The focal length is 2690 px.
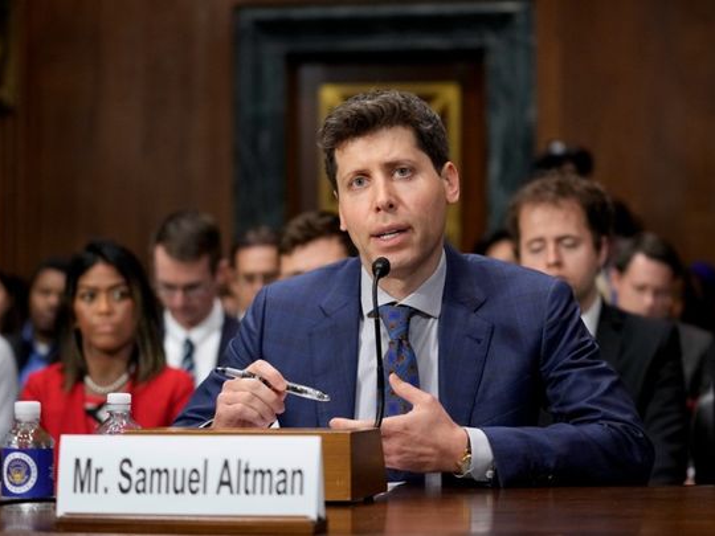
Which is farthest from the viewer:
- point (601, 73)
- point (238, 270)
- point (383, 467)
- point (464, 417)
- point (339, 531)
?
point (601, 73)

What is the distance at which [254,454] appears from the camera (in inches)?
144

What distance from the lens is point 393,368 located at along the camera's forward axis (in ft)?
17.2

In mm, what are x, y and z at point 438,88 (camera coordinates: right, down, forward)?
(464, -1026, 15329)

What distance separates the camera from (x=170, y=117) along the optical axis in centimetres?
1507

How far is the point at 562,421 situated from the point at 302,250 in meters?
3.69

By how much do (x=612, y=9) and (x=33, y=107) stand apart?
335 centimetres

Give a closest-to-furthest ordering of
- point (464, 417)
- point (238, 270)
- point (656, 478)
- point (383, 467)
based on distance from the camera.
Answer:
point (383, 467)
point (464, 417)
point (656, 478)
point (238, 270)

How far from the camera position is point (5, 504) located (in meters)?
4.43

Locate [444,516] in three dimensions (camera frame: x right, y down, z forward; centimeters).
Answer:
(13, 36, 388)

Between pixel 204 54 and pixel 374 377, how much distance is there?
981 centimetres

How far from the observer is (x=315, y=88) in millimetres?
15354

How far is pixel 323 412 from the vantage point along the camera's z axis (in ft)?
17.4

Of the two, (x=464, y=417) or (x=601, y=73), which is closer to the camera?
(x=464, y=417)

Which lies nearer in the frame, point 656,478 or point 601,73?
point 656,478

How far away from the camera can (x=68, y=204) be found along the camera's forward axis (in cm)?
1521

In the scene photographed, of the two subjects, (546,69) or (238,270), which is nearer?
(238,270)

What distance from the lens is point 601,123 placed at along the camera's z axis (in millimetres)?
14414

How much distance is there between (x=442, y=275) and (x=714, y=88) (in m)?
8.90

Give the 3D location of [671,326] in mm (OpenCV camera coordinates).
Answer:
(915, 170, 7817)

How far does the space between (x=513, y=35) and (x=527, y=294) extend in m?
9.24

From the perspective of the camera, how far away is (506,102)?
1466cm

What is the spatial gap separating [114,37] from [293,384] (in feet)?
34.0
